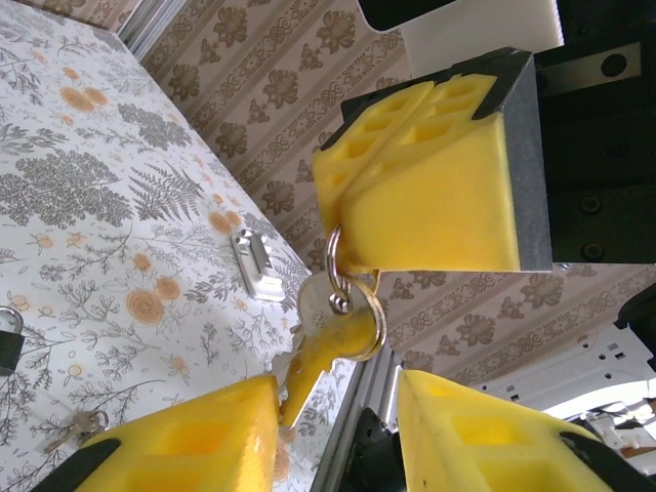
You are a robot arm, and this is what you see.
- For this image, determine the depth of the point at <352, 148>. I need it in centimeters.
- about 10.4 cm
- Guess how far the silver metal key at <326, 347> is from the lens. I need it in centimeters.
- about 9.0 cm
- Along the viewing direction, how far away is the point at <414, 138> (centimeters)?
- about 9.3 cm
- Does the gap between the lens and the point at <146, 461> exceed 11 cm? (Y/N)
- N
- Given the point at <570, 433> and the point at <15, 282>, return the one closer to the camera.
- the point at <570, 433>
